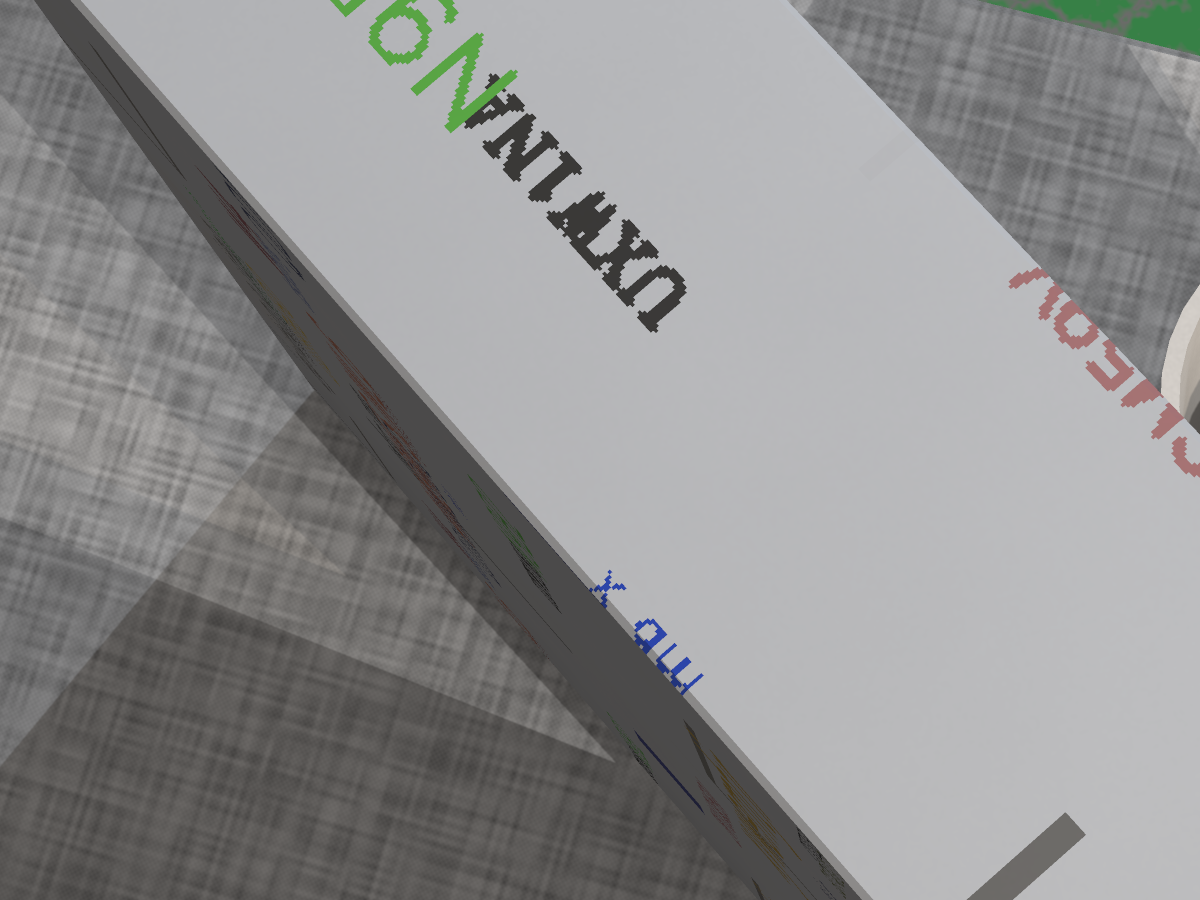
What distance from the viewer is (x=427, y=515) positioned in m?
0.597

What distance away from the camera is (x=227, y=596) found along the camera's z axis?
2.030ft

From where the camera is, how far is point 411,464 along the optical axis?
48.2cm

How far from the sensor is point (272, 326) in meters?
0.561

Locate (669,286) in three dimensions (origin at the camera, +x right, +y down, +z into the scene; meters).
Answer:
(0.007, -0.017, 0.331)

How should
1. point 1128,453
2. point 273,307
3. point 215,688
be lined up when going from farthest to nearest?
point 215,688 → point 273,307 → point 1128,453

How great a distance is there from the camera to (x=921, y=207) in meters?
0.331

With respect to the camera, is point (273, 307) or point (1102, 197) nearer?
point (273, 307)

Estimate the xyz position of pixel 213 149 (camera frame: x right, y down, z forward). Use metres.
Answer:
(-0.041, -0.032, 0.339)

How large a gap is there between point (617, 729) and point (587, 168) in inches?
9.69

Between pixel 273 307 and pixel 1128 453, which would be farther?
pixel 273 307

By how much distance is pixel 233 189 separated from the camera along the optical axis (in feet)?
1.129

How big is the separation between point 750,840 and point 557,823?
0.171 meters

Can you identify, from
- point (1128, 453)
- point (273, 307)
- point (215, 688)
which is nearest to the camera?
point (1128, 453)

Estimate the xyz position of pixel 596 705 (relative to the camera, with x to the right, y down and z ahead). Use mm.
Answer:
(-1, 45, 570)

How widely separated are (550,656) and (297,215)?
260 mm

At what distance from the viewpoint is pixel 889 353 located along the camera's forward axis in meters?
0.328

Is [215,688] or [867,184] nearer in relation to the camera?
[867,184]

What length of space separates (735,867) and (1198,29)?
0.791 m

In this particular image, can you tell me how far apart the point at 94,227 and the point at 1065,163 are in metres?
0.191

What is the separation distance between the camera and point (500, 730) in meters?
0.609

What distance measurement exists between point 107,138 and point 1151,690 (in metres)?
0.368

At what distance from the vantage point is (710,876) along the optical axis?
0.599m
